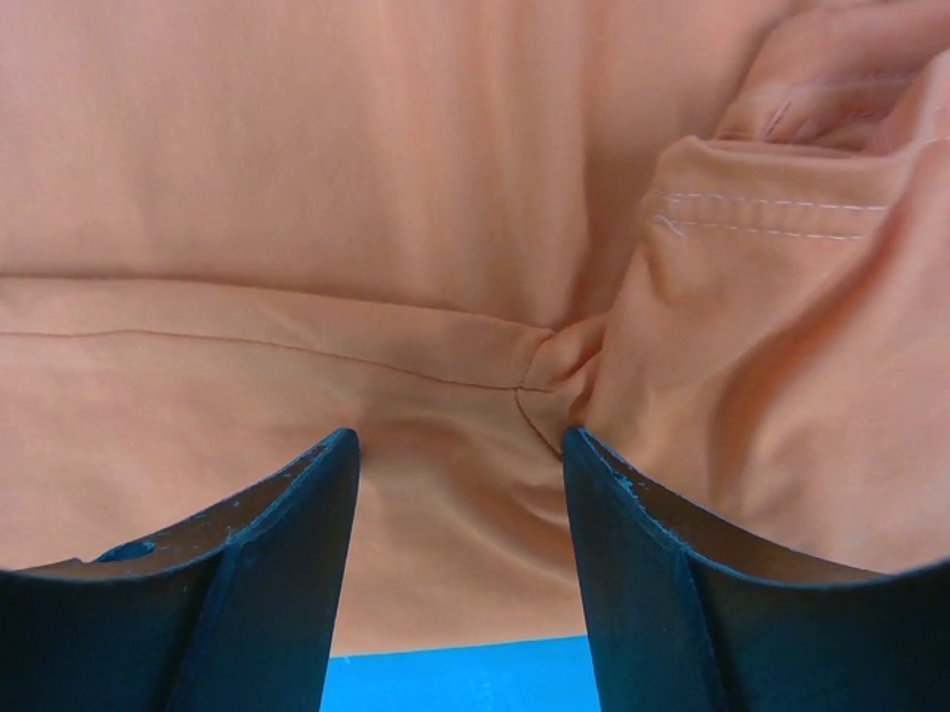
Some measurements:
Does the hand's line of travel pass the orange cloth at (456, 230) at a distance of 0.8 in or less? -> no
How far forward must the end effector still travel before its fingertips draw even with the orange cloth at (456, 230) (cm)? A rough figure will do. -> 4 cm
